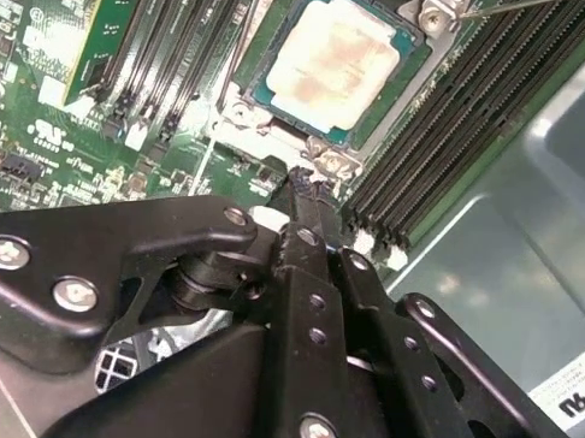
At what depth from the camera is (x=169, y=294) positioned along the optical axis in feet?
0.351

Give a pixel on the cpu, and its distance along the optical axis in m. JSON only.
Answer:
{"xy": [336, 58], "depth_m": 0.191}

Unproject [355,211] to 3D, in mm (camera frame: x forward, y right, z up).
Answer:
(233, 30, 4)

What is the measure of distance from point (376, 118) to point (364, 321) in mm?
130

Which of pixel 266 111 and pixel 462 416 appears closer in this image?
pixel 462 416

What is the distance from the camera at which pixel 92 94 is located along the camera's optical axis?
0.603 feet

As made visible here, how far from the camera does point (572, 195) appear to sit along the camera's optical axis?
18.4 centimetres

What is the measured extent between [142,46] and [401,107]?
110 millimetres

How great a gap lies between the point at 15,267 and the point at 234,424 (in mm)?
38

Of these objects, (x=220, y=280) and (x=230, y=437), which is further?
(x=220, y=280)

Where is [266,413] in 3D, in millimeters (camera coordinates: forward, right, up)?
(64, -4, -26)

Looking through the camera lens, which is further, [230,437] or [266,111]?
[266,111]

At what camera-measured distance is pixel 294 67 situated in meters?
0.191

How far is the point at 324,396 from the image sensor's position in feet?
0.226

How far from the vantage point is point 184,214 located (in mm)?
104

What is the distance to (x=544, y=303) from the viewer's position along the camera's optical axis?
0.172m

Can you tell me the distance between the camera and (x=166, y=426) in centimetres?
5.9

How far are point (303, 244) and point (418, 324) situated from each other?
33 millimetres
